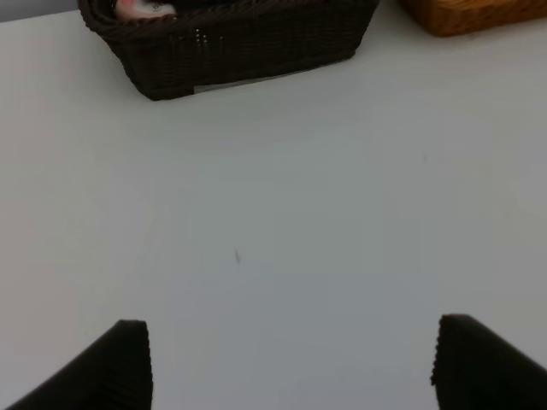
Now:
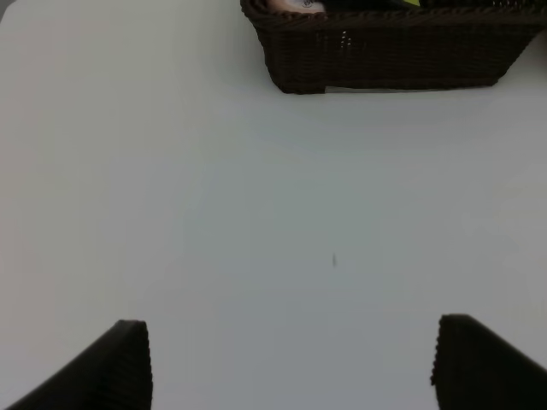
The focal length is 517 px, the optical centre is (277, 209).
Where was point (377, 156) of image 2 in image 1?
[258, 146]
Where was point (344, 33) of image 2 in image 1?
[198, 31]
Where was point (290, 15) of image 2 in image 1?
[137, 22]
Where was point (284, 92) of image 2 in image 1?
[153, 100]
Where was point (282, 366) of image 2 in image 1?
[206, 374]
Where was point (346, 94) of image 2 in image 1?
[216, 90]
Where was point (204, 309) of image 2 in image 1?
hidden
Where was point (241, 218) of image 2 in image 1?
[134, 236]
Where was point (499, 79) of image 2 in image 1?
[356, 50]
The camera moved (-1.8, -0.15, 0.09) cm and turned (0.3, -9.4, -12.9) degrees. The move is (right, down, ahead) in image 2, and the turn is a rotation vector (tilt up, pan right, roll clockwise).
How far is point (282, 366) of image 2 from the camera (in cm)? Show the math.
Match in image 1: (206, 374)
Lens distortion: small
Corrected for the turn = (206, 374) rotated by (-0.3, 9.4, 12.9) degrees = (256, 364)
Disparity in x = 256 - 282 = -26 px
Pixels from centre = 256 - 277 = -21 px
Depth = (focal length × move right - pixels from centre × move ahead) / disparity = (517 × (-1.8) - (-21) × 0.09) / (-26) = (-930.6 - (-1.89)) / (-26) = -928.71 / (-26) = 35.7 cm
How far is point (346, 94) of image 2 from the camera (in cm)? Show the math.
Match in image 1: (216, 90)
Lens distortion: small
Corrected for the turn = (216, 90) rotated by (-0.3, 9.4, 12.9) degrees = (328, 92)
Disparity in x = 328 - 346 = -18 px
Pixels from centre = 328 - 277 = 51 px
Depth = (focal length × move right - pixels from centre × move ahead) / disparity = (517 × (-1.8) - 51 × 0.09) / (-18) = (-930.6 - 4.59) / (-18) = -935.19 / (-18) = 52.0 cm
